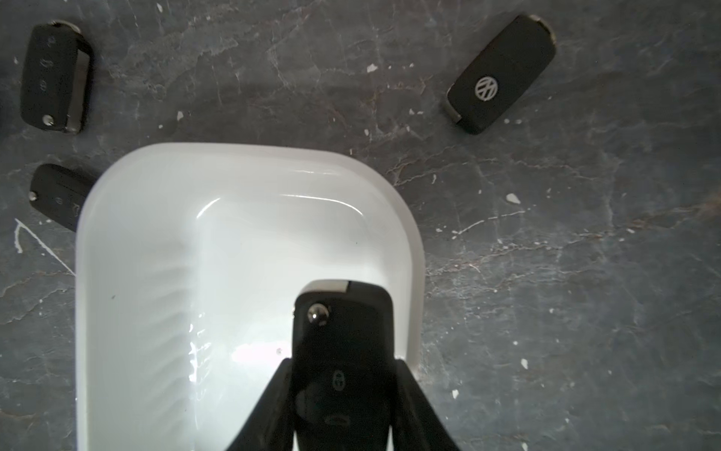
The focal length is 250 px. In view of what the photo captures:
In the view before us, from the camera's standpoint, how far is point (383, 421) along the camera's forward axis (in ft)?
0.26

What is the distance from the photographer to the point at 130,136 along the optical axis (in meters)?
0.18

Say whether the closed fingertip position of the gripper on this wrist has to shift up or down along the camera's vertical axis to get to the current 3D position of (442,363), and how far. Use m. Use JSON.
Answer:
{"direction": "down", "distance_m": 0.040}

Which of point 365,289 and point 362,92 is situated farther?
point 362,92

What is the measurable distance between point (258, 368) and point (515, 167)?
0.22 metres

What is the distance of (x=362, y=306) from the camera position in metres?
0.08

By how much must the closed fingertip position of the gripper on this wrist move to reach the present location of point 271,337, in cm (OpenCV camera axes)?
(-5.4, 2.3, 8.4)

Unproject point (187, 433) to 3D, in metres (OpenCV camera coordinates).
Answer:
(-0.119, 0.145, 0.189)

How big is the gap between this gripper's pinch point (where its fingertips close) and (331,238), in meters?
0.09

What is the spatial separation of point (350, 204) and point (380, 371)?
0.10m

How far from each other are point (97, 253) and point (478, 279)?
222mm

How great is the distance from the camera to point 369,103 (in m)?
0.17

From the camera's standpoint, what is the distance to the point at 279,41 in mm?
168

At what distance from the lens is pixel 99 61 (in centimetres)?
18.0

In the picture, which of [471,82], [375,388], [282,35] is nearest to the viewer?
[375,388]

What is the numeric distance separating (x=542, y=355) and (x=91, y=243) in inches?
10.82

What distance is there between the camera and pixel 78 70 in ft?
0.56

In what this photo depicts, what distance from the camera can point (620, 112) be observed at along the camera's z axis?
157 mm

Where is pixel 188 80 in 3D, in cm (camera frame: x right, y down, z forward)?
(-11.0, -9.4, 17.5)

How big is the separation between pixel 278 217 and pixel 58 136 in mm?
179

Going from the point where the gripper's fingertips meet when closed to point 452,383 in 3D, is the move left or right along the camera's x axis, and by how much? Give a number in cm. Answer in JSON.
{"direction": "right", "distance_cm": 7.4}

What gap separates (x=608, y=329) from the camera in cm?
16.7

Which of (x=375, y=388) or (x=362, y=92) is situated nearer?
(x=375, y=388)

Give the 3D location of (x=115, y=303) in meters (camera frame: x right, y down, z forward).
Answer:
(-0.128, 0.040, 0.140)

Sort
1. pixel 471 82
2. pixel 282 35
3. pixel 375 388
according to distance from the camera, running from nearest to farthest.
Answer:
pixel 375 388 < pixel 471 82 < pixel 282 35

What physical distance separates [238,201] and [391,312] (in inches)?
5.30

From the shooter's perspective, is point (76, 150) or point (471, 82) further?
point (76, 150)
